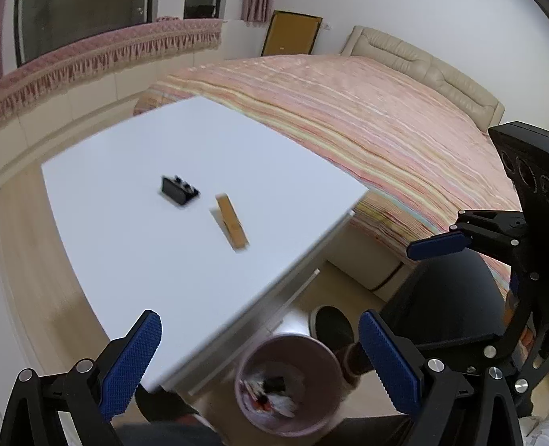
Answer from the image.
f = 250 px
> how far the surface at (414, 173) from the white rectangular table at (130, 224)
The distance is about 635 millimeters.
> how far away is the white rectangular table at (130, 224) from the camera in this shot
Depth: 222 millimeters.
> depth from camera for the surface at (416, 89)
I'd say 1464 millimeters.
